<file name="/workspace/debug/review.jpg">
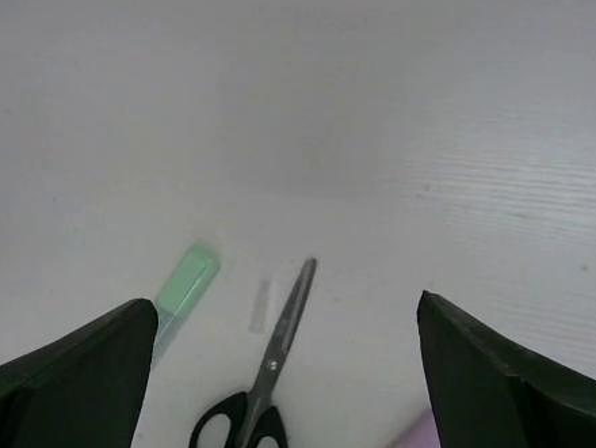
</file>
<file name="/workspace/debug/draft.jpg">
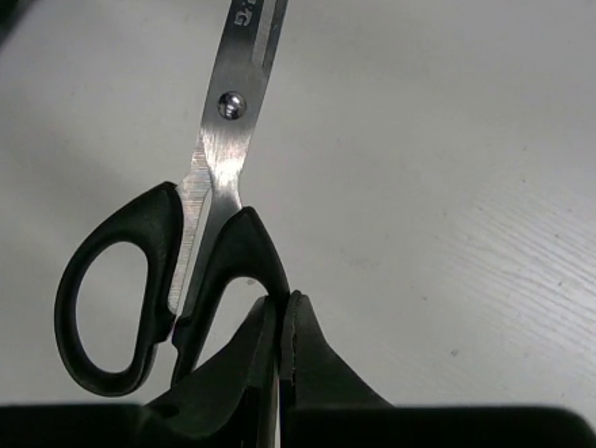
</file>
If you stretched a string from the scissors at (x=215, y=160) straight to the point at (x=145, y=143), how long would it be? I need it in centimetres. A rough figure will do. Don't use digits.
Twenty-six centimetres.
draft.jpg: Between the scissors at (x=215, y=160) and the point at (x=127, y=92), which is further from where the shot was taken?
The point at (x=127, y=92).
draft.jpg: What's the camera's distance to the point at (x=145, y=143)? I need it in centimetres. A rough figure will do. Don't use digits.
Thirty-eight centimetres.
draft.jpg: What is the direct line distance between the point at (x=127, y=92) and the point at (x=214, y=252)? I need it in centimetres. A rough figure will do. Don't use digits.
Twenty-nine centimetres.
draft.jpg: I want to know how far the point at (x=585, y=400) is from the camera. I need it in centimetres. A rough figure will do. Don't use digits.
Twenty-eight centimetres.
